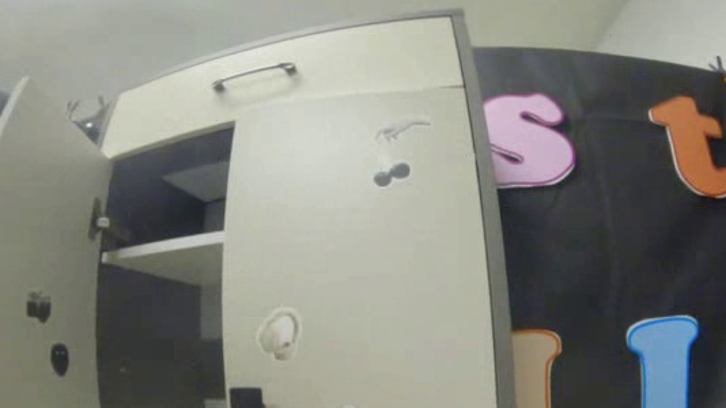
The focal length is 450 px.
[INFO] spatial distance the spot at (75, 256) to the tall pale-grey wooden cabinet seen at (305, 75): 37.7 centimetres.
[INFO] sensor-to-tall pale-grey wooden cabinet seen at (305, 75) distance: 53.0 centimetres.
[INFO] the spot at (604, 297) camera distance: 68.1 centimetres.
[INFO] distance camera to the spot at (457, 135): 43.9 centimetres.
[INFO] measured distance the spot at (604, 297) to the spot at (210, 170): 71.8 centimetres.
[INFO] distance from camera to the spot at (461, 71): 48.7 centimetres.
